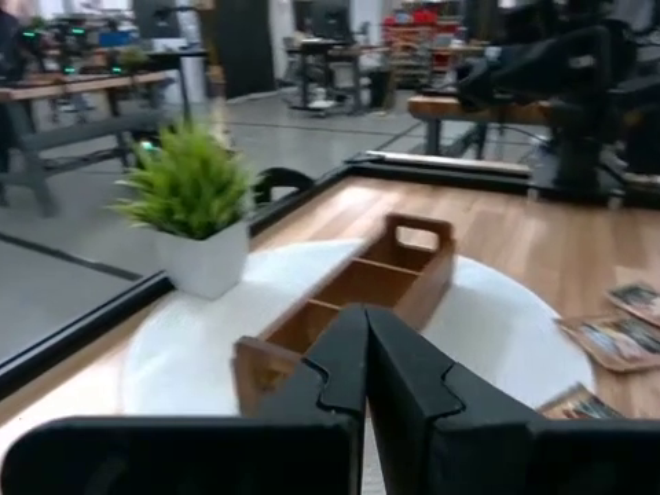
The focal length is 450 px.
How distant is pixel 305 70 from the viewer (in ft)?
16.893

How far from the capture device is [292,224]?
2.001 feet

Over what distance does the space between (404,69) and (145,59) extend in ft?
8.587

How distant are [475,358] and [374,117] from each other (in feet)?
16.968

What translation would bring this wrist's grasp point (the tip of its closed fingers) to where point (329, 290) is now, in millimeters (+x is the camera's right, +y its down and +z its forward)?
(-11, 16, 259)

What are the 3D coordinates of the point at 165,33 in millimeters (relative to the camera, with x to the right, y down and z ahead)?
(-1558, -2028, 4212)

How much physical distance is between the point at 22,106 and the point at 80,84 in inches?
19.44

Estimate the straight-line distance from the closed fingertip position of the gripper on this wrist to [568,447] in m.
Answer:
0.075

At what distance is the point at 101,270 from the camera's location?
245.3cm

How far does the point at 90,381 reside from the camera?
0.341 m

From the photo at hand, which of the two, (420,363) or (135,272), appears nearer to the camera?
(420,363)

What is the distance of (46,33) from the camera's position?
3216mm

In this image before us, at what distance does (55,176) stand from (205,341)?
450.9cm

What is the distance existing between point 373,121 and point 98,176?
2964 mm

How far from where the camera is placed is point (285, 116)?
5.402 meters

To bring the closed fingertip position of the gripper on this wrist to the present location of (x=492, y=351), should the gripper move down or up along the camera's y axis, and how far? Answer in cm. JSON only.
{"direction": "down", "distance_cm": 6.3}

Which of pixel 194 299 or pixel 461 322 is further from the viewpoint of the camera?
pixel 194 299

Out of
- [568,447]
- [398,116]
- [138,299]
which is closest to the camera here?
[568,447]

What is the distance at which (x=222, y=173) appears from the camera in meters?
0.404

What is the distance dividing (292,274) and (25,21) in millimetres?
3813

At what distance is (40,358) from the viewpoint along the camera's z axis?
353mm

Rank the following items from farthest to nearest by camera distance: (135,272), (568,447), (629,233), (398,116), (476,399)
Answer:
(398,116) → (135,272) → (629,233) → (476,399) → (568,447)

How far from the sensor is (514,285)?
442 millimetres

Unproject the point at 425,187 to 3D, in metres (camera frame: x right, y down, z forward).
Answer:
(0.157, -0.098, 0.734)

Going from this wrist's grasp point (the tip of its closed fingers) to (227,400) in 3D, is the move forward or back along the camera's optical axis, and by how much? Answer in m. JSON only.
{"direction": "forward", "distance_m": 0.208}

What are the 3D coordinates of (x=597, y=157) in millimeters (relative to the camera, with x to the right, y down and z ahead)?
(381, -128, 631)

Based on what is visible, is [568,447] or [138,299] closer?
[568,447]
